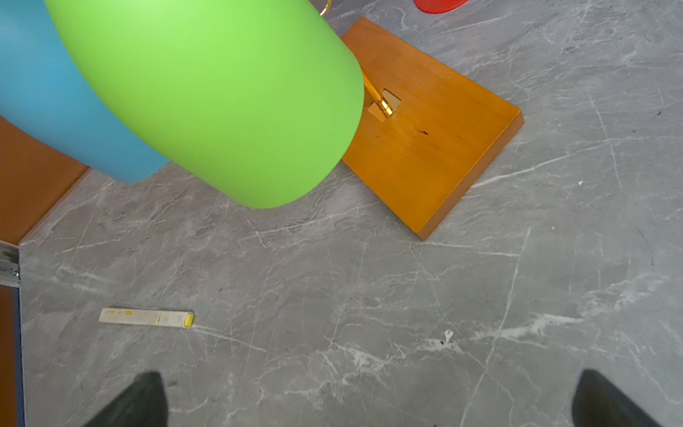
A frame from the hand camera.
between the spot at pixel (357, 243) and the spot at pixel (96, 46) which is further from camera The spot at pixel (357, 243)
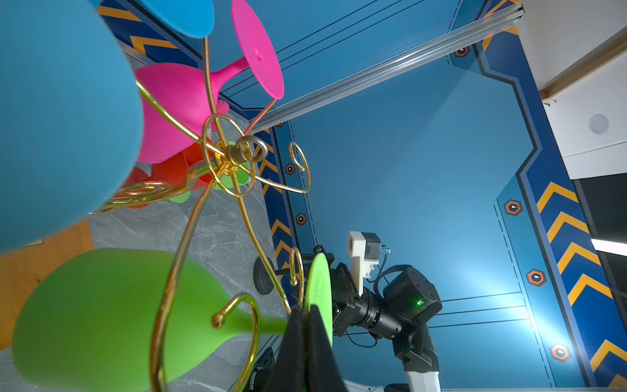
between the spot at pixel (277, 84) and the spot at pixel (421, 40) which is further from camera The spot at pixel (421, 40)
